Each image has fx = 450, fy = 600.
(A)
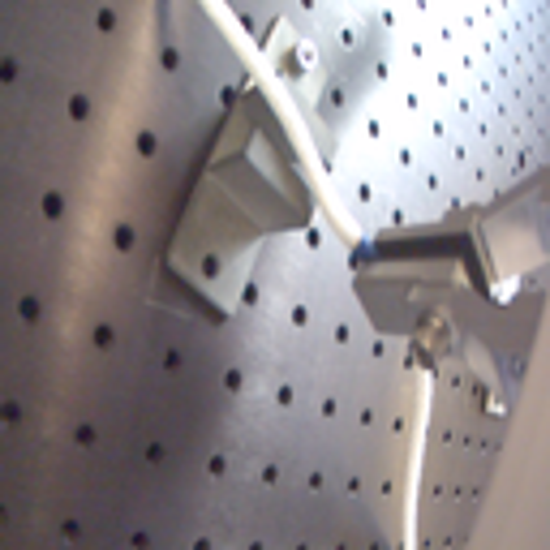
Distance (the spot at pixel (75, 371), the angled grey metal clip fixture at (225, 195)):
0.068 m
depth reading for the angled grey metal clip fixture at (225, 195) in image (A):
0.157 m
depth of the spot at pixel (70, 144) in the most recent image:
0.127 m
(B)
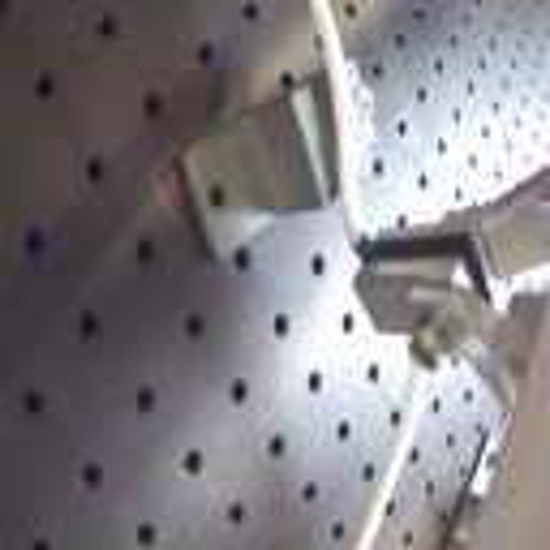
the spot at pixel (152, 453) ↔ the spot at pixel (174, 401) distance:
0.015 m
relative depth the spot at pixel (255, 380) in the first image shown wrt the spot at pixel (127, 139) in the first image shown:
0.031 m
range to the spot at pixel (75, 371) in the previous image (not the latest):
0.129 m
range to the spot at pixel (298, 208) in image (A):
0.144 m
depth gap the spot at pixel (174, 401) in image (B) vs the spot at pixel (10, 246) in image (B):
0.031 m
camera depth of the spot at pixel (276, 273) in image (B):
0.166 m
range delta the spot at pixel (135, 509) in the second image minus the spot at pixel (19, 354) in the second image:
0.021 m
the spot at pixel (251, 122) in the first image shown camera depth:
0.161 m
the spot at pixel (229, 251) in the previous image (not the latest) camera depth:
0.158 m
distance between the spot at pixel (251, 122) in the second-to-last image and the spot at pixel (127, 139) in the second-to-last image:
0.046 m
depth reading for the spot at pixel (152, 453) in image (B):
0.137 m
